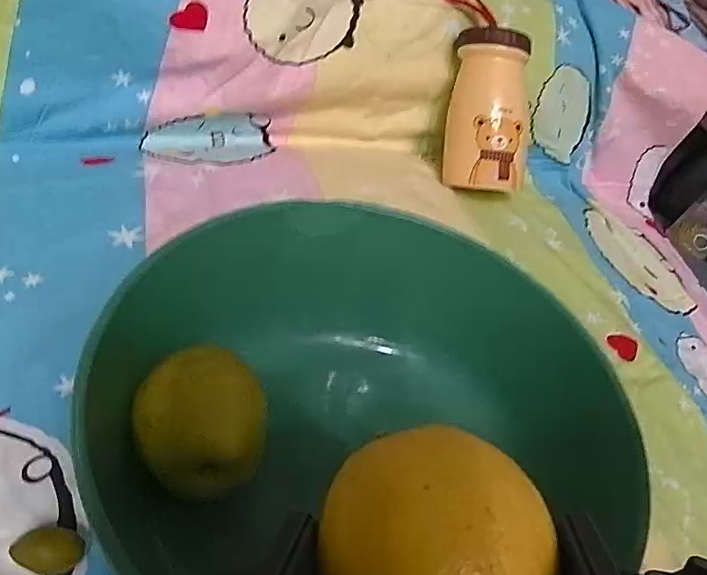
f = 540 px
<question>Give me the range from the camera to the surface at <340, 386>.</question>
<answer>25.9 centimetres</answer>
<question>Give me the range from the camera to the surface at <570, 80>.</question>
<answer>50.9 centimetres</answer>
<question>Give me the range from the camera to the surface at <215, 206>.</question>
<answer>33.4 centimetres</answer>
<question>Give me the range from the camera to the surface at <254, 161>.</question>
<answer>38.9 centimetres</answer>
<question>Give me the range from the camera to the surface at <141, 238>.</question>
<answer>29.7 centimetres</answer>
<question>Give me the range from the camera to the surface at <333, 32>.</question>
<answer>38.8 centimetres</answer>
